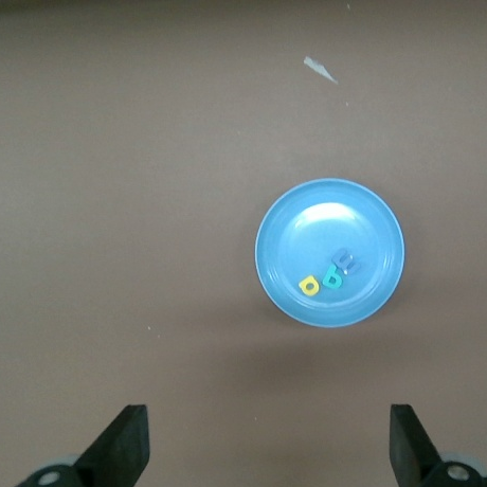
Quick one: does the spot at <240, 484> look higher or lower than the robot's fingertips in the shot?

In the shot, the spot at <240, 484> appears lower than the robot's fingertips.

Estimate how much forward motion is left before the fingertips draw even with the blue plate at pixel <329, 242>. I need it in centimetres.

The blue plate at pixel <329, 242> is 40 cm ahead.

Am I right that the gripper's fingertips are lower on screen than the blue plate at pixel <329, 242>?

Yes.

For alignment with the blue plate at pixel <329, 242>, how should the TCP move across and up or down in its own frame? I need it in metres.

The in-plane displacement from the gripper axis to the blue plate at pixel <329, 242> amounts to 0.05 m to the right and 0.05 m up.

